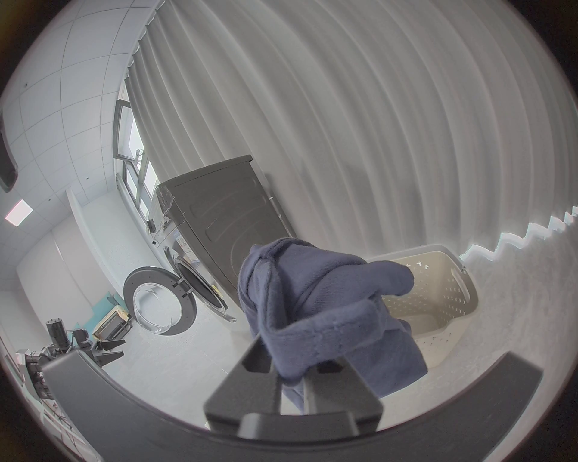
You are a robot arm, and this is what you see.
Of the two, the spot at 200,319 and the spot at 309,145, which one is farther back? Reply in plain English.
That's the spot at 200,319.
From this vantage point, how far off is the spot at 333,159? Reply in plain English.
Close to 67.2 cm.
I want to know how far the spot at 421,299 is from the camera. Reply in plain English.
Depth: 44.0 cm.
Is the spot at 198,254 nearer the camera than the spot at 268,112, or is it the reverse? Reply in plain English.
Pretty sure it's the spot at 198,254.
